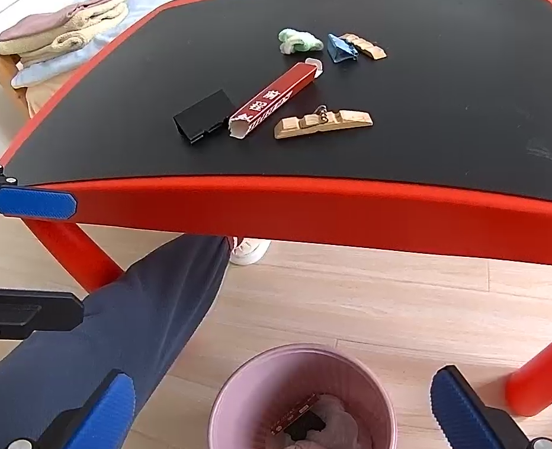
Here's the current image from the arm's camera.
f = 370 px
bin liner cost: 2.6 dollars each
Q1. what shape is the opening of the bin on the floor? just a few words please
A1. round, like a circle

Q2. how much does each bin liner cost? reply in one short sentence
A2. each bin liner costs 2.6 dollars.

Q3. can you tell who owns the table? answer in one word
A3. no

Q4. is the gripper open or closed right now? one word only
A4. open

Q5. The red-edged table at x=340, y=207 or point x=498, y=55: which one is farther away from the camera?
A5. Point x=498, y=55.

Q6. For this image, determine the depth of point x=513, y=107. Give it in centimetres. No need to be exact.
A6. Approximately 20 cm.

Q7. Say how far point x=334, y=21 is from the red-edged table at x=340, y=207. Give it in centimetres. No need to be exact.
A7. Approximately 25 cm.

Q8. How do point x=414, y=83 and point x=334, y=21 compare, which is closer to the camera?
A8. Point x=414, y=83.

